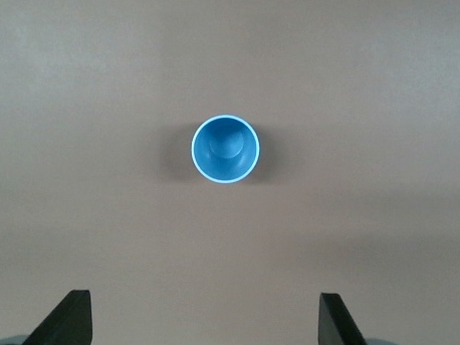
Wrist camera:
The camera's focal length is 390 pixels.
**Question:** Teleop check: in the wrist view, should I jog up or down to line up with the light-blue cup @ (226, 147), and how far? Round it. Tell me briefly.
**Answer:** Offset is 0.03m up.

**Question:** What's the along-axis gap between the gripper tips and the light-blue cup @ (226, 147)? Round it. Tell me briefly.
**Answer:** Close to 0.38m.

